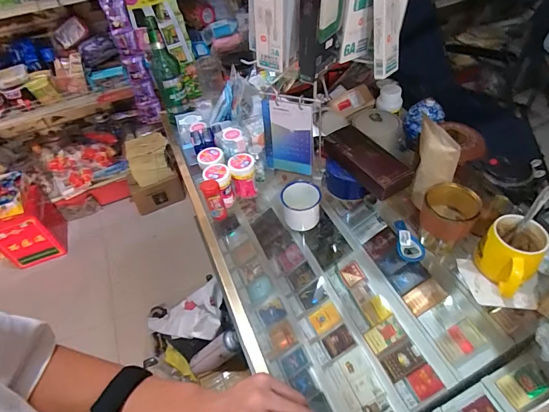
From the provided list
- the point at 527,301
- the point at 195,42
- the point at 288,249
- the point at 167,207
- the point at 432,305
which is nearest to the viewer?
the point at 527,301

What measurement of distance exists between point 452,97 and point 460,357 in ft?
6.632

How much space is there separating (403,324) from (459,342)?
0.120 meters

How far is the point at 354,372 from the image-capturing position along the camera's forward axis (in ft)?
2.758

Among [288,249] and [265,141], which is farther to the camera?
[288,249]

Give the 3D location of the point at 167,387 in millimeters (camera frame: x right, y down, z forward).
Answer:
(-100, 171, 344)

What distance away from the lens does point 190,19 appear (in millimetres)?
1988

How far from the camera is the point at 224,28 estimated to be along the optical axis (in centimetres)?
186.6

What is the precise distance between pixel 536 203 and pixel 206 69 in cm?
163.6

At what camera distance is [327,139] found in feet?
2.448

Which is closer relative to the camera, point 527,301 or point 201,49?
point 527,301

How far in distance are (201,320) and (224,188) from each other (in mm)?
750

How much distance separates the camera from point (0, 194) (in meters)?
1.778

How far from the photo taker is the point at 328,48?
632mm

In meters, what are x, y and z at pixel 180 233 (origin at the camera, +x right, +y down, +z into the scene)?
(-0.526, 0.153, 2.042)

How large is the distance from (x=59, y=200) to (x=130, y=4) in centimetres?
113.6

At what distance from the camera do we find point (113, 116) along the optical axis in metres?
2.126

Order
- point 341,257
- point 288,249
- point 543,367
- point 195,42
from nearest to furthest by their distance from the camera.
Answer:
point 543,367
point 341,257
point 288,249
point 195,42

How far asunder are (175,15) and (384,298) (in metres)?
1.544

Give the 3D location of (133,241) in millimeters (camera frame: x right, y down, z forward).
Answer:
(-794, 200, 2075)

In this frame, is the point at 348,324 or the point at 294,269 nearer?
the point at 348,324

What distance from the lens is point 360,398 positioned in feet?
2.637

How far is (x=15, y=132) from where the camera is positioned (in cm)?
207.1
